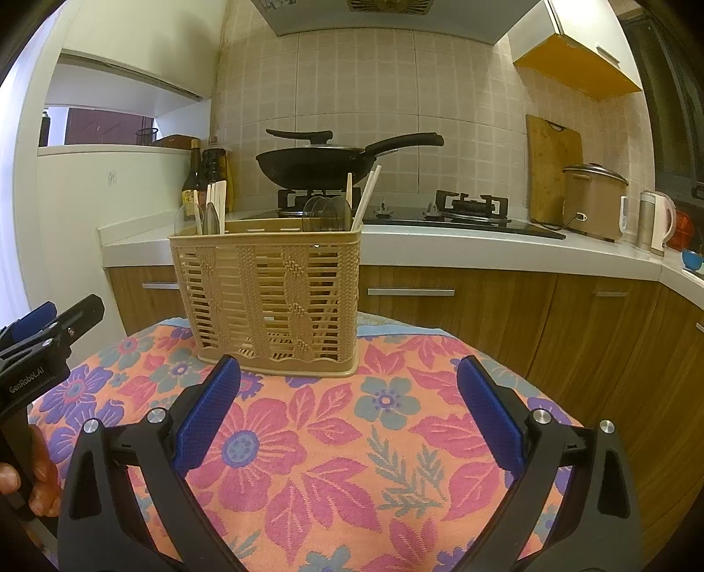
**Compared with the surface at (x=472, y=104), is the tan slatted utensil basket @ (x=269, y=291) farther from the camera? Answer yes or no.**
No

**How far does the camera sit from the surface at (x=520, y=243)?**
14.8 inches

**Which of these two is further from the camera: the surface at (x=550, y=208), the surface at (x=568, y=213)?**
The surface at (x=550, y=208)

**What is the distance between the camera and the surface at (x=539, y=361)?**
19.0 inches

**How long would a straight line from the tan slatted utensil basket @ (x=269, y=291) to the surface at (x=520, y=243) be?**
15.2 inches

